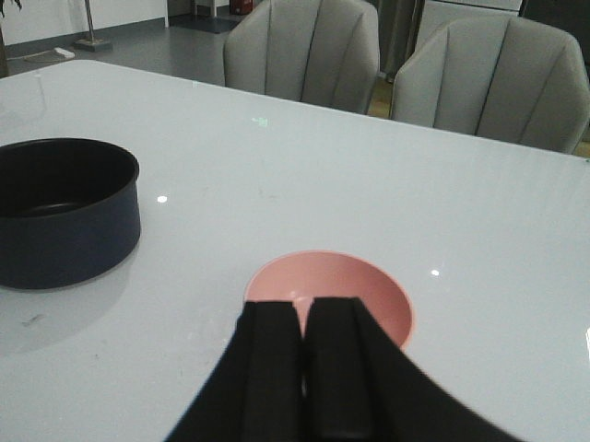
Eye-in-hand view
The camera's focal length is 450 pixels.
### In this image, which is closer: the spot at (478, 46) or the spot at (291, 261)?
Of the two, the spot at (478, 46) and the spot at (291, 261), the one nearest the camera is the spot at (291, 261).

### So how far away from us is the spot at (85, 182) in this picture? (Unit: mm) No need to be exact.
The distance between the lens and the spot at (85, 182) is 533 millimeters.

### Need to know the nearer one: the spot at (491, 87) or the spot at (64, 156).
Comparing the spot at (491, 87) with the spot at (64, 156), the nearer to the camera is the spot at (64, 156).

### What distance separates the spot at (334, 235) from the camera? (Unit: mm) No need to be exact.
The z-distance from the camera to the spot at (334, 235) is 536 millimeters.

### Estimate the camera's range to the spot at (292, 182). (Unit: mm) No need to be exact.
The distance from the camera to the spot at (292, 182) is 642 millimeters.

